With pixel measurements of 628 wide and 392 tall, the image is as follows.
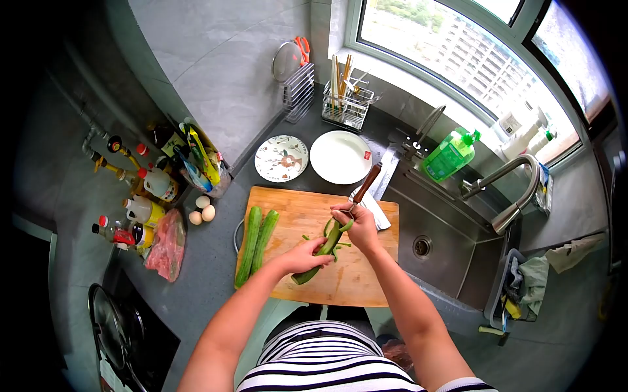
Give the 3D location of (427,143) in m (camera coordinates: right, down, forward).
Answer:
(0.393, -0.220, 0.646)

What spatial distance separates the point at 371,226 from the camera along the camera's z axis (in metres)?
0.425

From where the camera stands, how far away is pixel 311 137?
0.742 meters

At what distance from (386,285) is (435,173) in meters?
0.486

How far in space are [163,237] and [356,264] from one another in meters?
0.645

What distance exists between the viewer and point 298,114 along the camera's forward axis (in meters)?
0.724

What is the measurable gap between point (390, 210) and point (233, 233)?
19.59 inches

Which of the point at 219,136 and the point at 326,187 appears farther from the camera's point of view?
the point at 326,187

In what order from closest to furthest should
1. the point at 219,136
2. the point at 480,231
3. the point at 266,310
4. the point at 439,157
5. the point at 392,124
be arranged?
1. the point at 219,136
2. the point at 439,157
3. the point at 392,124
4. the point at 480,231
5. the point at 266,310

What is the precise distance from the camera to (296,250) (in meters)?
0.409

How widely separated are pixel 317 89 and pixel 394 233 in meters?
0.623

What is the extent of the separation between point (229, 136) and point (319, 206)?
34.8cm

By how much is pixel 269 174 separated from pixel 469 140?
63.8 centimetres

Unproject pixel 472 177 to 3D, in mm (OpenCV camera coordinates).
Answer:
(635, -107, 666)

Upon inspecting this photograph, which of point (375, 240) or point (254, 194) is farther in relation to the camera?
point (254, 194)

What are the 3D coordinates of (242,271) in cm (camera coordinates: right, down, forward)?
(-21.7, 18.9, 50.7)

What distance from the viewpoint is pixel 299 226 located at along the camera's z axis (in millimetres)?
592

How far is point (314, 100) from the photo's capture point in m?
0.736

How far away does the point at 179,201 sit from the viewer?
1.899 feet

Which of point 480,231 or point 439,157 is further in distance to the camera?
point 480,231

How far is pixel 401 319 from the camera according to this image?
0.310 metres

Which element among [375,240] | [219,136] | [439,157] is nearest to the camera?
[375,240]

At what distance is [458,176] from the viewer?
2.265ft
